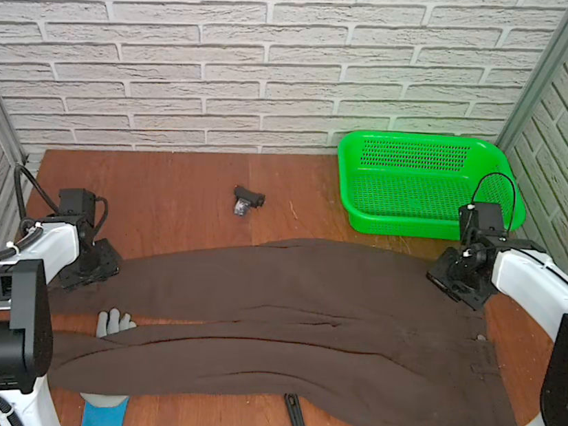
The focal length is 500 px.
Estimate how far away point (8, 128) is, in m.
1.183
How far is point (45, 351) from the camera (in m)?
0.538
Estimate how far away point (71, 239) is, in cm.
71.4
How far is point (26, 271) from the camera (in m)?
0.533
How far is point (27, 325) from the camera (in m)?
0.520
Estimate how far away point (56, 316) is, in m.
0.956
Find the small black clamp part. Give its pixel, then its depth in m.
(244, 199), 1.141 m
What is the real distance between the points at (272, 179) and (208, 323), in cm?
42.2
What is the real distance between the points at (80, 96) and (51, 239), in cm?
57.8
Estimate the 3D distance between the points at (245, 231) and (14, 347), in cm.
65.3
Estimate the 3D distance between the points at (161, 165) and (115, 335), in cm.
46.4
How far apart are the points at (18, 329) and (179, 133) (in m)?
0.773
